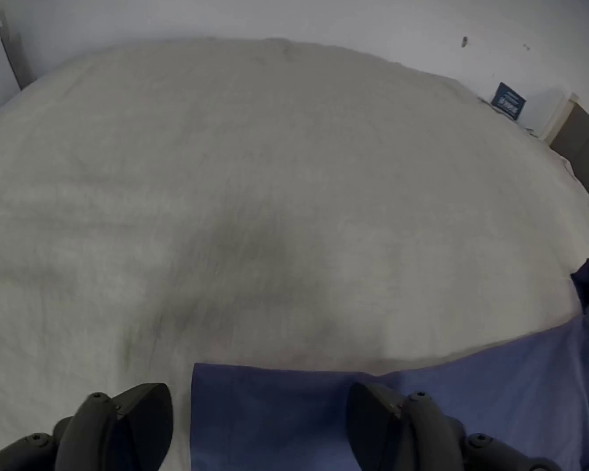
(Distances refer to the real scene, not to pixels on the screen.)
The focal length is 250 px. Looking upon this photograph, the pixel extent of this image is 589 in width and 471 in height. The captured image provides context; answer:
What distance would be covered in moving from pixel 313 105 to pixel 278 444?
0.307m

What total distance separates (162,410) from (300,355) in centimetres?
7.1

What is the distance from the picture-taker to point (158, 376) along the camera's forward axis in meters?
0.094

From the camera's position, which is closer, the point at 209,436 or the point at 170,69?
the point at 209,436

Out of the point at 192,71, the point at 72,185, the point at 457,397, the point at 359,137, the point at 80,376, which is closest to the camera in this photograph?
the point at 80,376

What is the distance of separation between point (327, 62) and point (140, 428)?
0.564 meters

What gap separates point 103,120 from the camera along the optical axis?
0.215 metres

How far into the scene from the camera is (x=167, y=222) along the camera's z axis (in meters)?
0.145

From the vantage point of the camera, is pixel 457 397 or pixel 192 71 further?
pixel 192 71

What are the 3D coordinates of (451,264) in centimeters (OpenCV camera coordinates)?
(11.7, 1.7, 16.4)

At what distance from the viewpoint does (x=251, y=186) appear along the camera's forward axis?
0.172m

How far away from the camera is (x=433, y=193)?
0.682 ft

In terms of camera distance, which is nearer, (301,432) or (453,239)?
(301,432)

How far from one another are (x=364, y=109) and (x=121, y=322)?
1.081 feet

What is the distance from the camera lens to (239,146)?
199 millimetres

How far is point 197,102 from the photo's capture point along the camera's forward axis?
245 mm

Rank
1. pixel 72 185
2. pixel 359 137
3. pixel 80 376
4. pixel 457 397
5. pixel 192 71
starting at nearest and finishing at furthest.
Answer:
pixel 80 376
pixel 457 397
pixel 72 185
pixel 359 137
pixel 192 71

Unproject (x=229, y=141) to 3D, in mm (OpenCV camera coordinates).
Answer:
(-53, -82, 201)

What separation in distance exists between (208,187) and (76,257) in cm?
10.3

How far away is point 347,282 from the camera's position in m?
0.140

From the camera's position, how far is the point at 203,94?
0.260 m

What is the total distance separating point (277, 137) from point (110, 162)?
0.489ft

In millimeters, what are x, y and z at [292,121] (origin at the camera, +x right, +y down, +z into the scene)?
(1, -114, 236)
